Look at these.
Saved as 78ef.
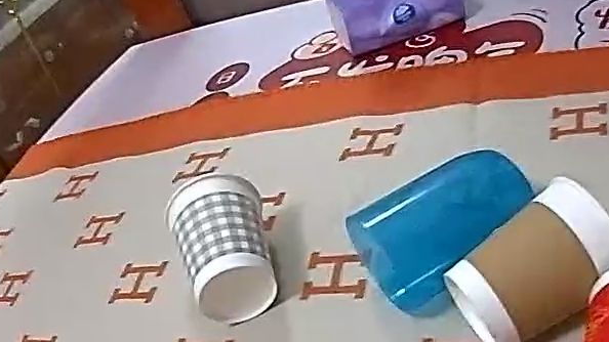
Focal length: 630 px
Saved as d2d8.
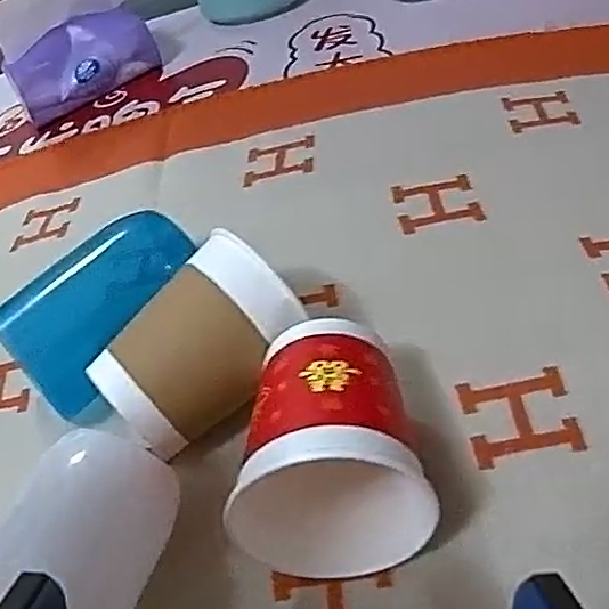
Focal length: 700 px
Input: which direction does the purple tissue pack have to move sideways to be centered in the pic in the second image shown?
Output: Right.
